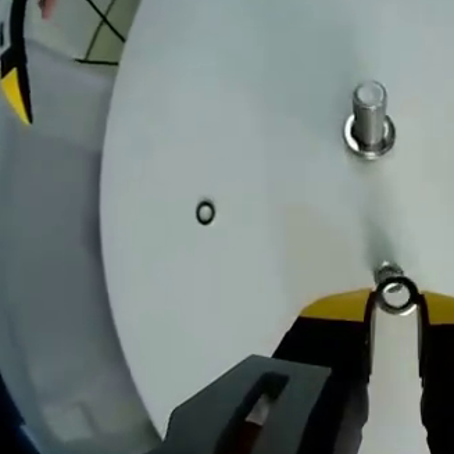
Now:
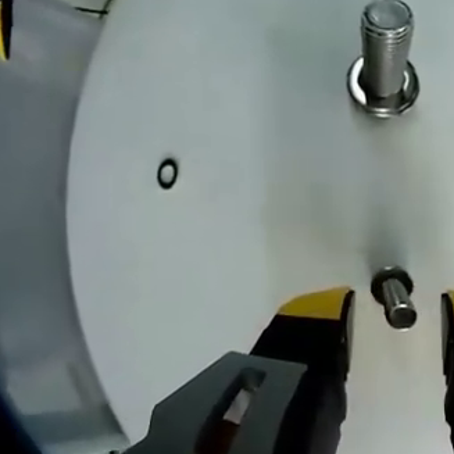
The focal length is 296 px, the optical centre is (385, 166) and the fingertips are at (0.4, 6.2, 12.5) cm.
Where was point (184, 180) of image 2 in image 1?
[219, 217]
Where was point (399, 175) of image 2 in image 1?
[387, 202]
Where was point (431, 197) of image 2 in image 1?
[413, 217]
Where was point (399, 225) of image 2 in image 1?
[392, 241]
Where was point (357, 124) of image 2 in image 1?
[352, 165]
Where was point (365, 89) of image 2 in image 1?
[356, 138]
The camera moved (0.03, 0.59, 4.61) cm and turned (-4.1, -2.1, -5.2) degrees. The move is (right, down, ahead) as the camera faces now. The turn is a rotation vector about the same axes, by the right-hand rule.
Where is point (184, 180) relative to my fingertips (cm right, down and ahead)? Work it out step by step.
In image 1: (219, 217)
Lens distortion: too large to triangulate
Depth by eye ~ 14.5 cm
Right of the camera ~ -11.9 cm
Down from the camera ~ 0.8 cm
From the fingertips = (right, down, depth) - fingertips = (-11.9, 0.8, 14.5) - (0.4, 6.2, 12.5) = (-12.3, -5.4, 2.0) cm
Between the fingers? no
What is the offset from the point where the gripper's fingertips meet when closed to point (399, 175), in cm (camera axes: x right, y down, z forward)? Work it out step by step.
In image 1: (387, 202)
Lens distortion: small
Corrected for the turn = (387, 202) rotated by (4.1, 2.1, 5.2) degrees = (396, 181)
Shift in y = 181 - 175 = 6 px, too small to triangulate
Depth by eye ~ 15.1 cm
Right of the camera = (x - centre x) * depth / focal length = (399 - 385) * 15.1 / 296 = 0.7 cm
Down from the camera = (y - centre y) * depth / focal length = (175 - 166) * 15.1 / 296 = 0.5 cm
From the fingertips = (right, down, depth) - fingertips = (0.7, 0.5, 15.1) - (0.4, 6.2, 12.5) = (0.3, -5.7, 2.6) cm
Between the fingers? no
